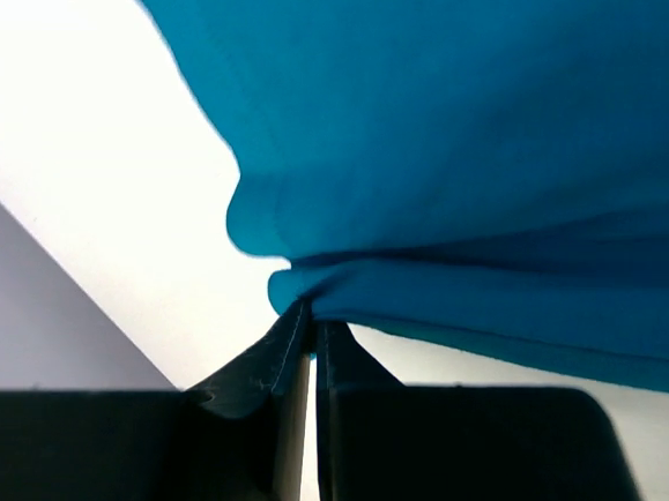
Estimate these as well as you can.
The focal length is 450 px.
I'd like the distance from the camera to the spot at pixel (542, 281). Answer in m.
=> Approximately 0.121 metres.
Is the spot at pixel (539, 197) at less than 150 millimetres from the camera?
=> Yes.
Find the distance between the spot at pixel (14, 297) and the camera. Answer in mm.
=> Approximately 319 millimetres.
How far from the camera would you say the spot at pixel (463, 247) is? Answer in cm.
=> Approximately 12.6 centimetres.
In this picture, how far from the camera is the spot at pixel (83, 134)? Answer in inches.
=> Approximately 7.3 inches.
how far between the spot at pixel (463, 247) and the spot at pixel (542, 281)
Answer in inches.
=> Approximately 0.9 inches.
